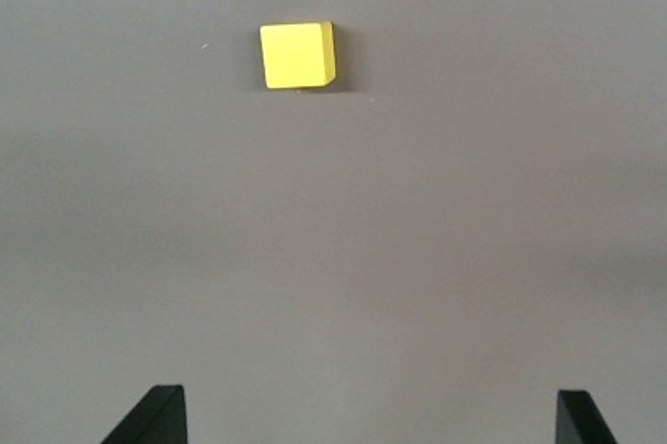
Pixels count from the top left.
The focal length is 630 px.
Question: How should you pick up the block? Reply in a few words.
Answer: Grip it gently by opposite sides.

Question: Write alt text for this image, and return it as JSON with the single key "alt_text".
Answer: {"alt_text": "Wrist-camera view of a yellow block on a bare grey surface, with two dark gripper fingertips at the bottom edge."}

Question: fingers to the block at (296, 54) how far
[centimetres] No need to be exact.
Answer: 39 cm

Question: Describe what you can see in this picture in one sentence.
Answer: A small yellow block sits on a plain grey surface, with the dark tips of my gripper's two fingers showing at the bottom corners.

